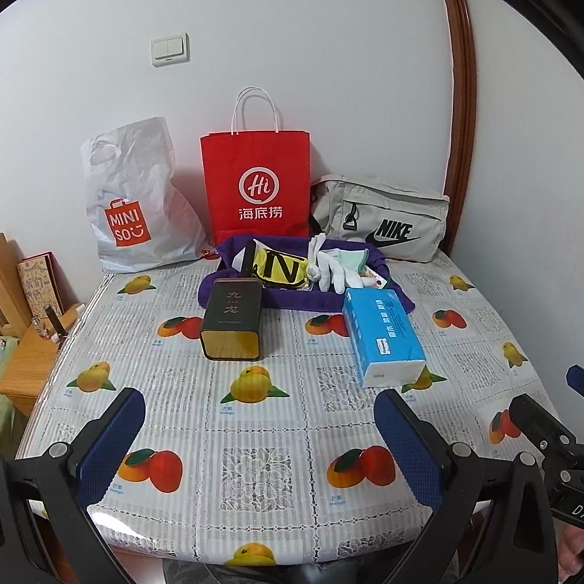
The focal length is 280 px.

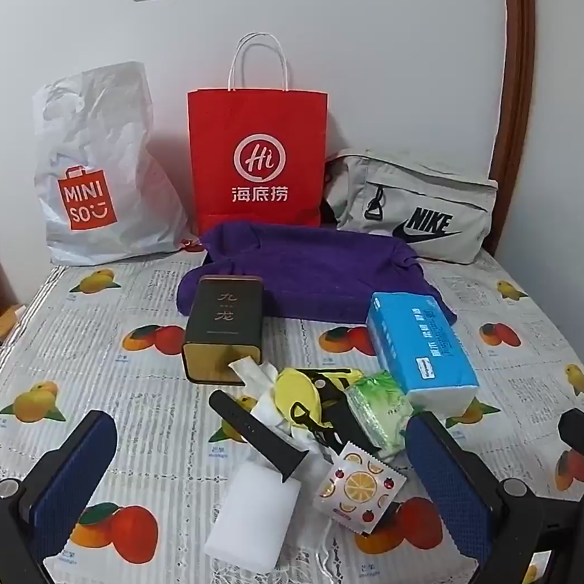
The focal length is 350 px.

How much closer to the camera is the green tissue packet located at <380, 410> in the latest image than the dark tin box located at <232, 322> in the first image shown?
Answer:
3.5 inches
